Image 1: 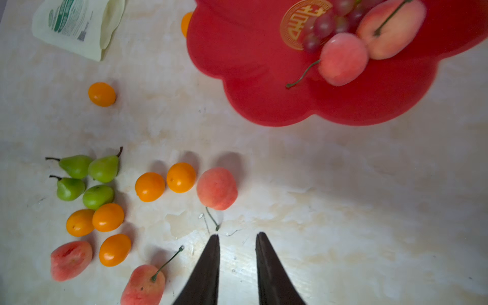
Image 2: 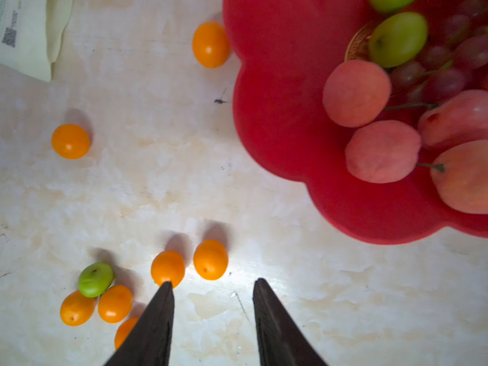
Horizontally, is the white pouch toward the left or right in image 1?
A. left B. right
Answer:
A.
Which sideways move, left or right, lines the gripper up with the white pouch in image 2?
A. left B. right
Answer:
A.
